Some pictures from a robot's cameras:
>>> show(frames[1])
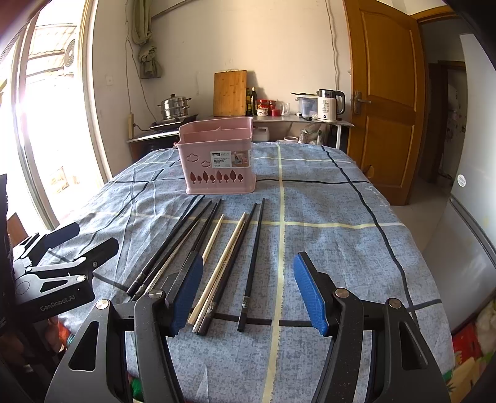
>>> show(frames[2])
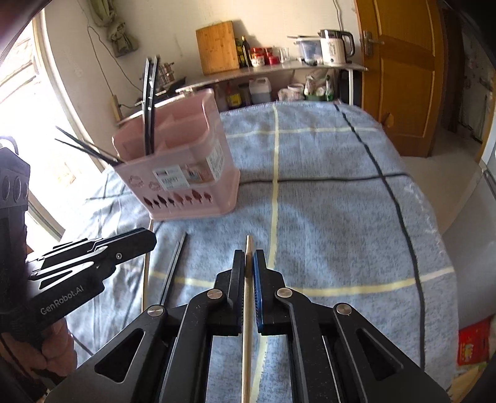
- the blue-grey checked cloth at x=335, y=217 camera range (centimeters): 20.4
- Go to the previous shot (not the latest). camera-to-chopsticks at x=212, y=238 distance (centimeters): 26.7
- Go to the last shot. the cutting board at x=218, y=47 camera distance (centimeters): 105.2
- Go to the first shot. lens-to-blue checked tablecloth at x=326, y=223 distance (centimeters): 27.7
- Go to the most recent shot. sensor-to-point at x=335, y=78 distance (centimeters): 108.1
